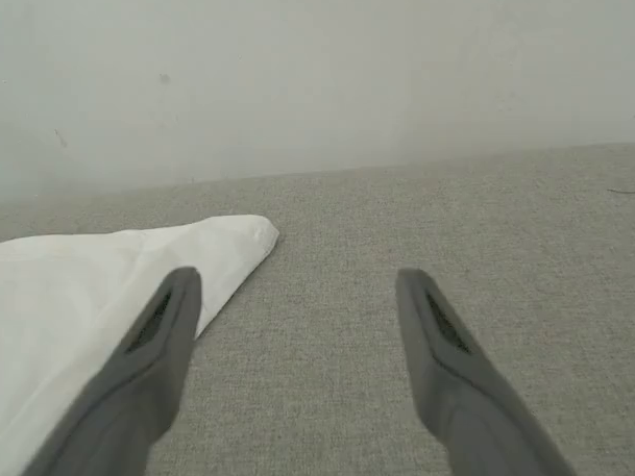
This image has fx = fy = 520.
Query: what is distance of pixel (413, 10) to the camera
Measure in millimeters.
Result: Somewhere near 435 mm.
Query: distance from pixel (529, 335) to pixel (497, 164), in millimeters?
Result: Best guess: 177 mm.
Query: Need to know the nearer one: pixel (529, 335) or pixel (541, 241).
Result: pixel (529, 335)
